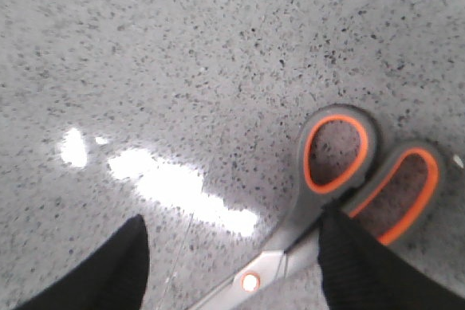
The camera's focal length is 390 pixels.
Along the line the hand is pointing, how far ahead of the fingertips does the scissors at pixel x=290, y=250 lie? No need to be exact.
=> Approx. 8 cm.
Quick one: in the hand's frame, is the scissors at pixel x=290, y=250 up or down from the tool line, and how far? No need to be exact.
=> Down by 6 cm.
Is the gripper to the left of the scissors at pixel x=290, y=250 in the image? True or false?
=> True.
